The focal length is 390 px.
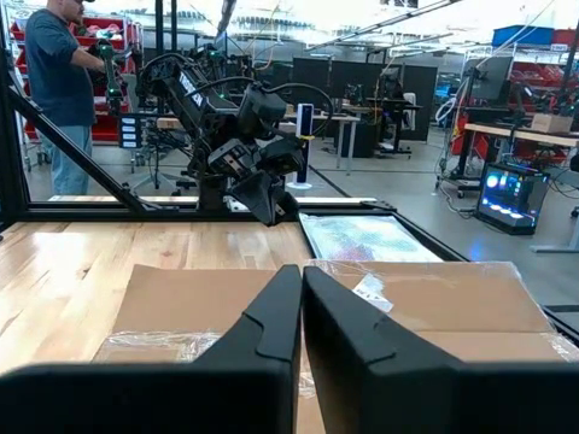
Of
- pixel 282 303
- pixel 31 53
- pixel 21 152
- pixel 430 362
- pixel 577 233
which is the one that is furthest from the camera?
pixel 577 233

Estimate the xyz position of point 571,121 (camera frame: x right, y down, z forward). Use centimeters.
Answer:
(197.9, -67.5, 286.2)

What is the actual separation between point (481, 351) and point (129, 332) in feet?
1.16

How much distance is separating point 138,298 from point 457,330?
348mm

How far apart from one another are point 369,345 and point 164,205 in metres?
0.76

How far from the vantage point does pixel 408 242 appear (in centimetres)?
65.6

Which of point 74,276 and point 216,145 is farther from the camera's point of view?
point 216,145

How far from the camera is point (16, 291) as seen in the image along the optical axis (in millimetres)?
456

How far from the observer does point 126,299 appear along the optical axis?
16.79 inches

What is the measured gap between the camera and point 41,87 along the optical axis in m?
2.01

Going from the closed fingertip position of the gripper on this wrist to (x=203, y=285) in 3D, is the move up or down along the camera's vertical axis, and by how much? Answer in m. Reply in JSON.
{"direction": "down", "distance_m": 0.061}

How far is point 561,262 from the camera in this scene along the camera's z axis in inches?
110.56

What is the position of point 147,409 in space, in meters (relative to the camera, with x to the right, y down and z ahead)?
(-0.013, 0.017, 0.034)

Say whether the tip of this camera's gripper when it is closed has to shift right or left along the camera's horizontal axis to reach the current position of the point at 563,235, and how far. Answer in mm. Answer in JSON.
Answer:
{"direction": "right", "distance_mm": 2237}

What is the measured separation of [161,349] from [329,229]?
0.40 metres

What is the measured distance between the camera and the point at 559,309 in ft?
7.10

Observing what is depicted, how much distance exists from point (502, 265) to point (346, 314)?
1.584 feet

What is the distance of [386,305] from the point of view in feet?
1.45

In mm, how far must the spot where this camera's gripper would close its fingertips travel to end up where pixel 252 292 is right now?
353

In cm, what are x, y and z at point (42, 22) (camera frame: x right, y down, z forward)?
(-123.7, -97.7, 187.4)

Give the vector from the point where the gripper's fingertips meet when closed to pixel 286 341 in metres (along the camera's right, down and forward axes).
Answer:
(-0.004, 0.002, -0.045)

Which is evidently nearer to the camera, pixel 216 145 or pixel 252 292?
pixel 252 292

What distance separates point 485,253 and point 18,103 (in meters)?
2.90

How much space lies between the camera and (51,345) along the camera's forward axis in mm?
367

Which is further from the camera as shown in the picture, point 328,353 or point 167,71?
point 167,71

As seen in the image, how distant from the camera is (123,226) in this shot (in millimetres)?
695

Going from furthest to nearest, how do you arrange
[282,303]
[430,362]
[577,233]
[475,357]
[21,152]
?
[577,233], [21,152], [475,357], [282,303], [430,362]
